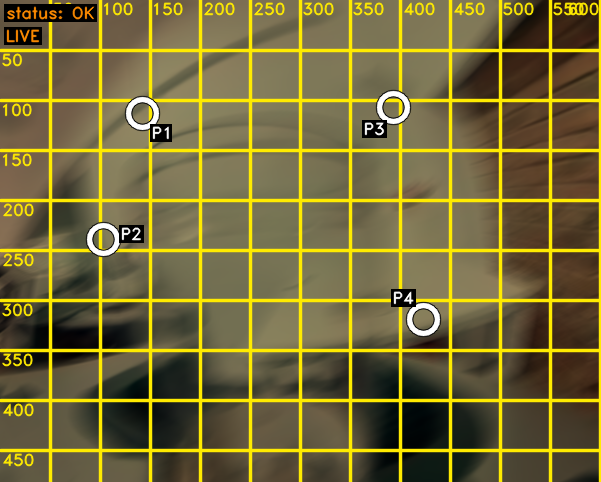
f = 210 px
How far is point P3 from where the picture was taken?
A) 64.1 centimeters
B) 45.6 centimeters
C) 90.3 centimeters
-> C)
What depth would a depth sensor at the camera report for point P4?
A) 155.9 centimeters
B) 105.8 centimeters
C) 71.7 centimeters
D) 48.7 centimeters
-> D)
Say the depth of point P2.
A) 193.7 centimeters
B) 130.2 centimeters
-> B)
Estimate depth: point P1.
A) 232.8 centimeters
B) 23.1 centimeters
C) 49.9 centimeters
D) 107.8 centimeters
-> D)
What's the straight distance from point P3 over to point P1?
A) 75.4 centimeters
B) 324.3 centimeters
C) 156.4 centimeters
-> C)
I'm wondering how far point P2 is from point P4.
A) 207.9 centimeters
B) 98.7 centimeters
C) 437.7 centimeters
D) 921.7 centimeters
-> A)
